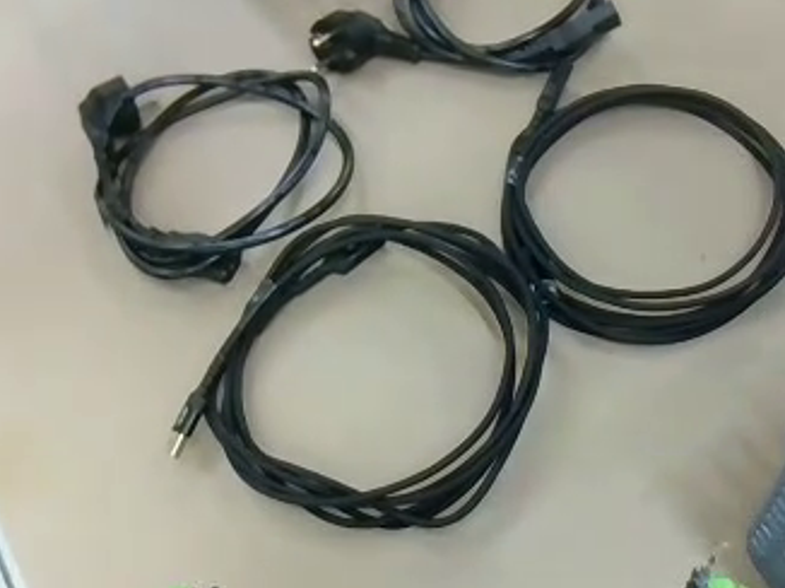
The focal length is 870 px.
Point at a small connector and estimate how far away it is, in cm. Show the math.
Position in the image: (347, 39)
Edge pixels: (311, 42), (412, 42)
Size in the image = 412 - 311 = 101 px
Physical size ≈ 6.3 cm
Distance = focal length · physical size / size in the image = 870 · 6.3 / 101 = 54.3 cm
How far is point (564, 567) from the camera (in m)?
0.390
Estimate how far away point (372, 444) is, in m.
0.424
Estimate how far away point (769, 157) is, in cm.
45.9
